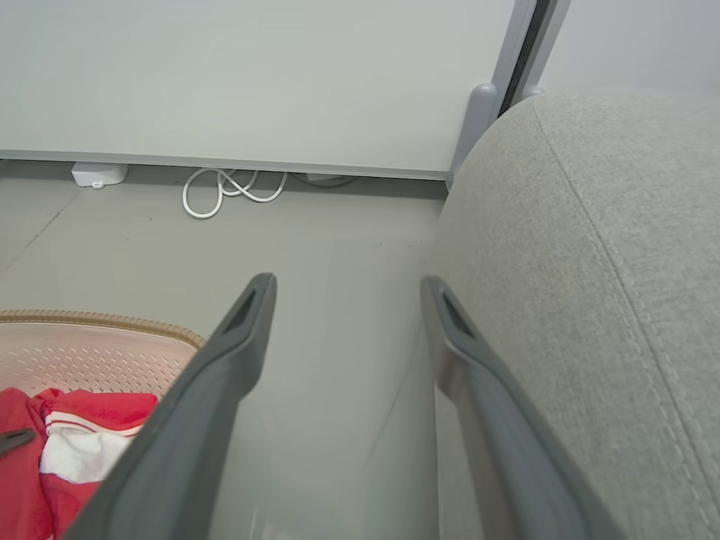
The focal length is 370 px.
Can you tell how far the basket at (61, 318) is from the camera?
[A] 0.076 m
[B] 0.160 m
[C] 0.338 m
[C]
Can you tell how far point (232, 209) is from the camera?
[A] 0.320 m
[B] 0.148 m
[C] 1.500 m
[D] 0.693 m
[D]
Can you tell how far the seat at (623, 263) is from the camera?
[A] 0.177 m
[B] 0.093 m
[A]
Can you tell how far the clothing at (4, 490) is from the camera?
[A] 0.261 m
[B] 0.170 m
[A]
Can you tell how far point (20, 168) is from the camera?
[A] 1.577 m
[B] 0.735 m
[B]
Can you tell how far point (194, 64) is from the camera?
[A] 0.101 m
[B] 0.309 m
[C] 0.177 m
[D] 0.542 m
[D]
